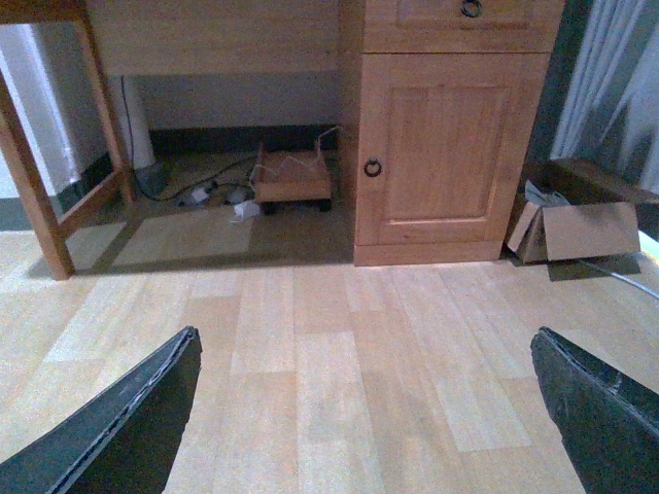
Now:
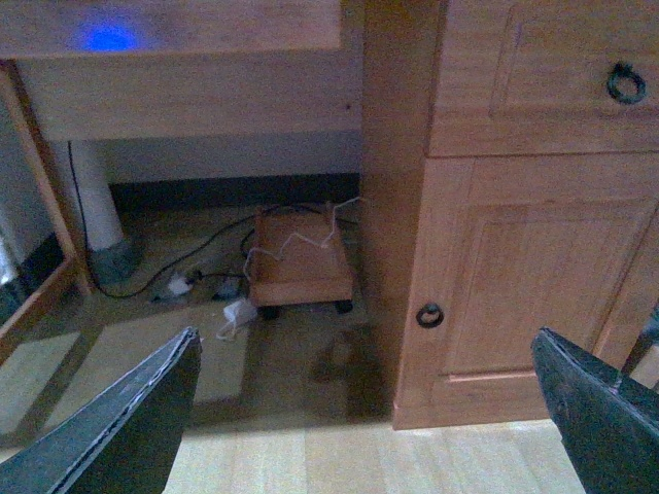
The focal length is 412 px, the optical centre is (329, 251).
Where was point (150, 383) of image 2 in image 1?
on the gripper
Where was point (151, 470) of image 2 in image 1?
on the gripper
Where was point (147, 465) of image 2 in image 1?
on the gripper
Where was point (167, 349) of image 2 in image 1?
on the gripper
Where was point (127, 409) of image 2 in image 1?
on the gripper
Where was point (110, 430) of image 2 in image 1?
on the gripper
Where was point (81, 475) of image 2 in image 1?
on the gripper
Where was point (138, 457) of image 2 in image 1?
on the gripper
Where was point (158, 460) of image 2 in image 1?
on the gripper
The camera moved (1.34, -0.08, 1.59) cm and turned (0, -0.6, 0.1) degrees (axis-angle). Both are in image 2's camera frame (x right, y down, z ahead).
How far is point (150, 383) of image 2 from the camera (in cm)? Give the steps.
Same point in image 1: it moves with the camera, so can't triangulate
Depth ≈ 7.8 cm
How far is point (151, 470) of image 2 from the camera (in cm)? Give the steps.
Same point in image 1: it moves with the camera, so can't triangulate
Depth ≈ 7.9 cm
